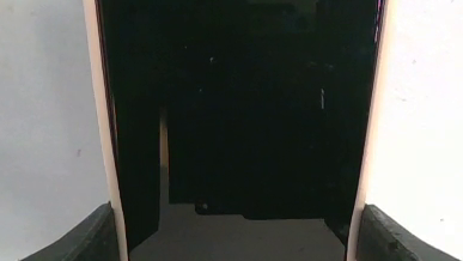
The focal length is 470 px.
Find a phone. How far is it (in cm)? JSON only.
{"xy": [237, 17], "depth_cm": 11.2}
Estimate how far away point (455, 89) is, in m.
0.173
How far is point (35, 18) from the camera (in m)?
0.148
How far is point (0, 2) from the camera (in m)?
0.145
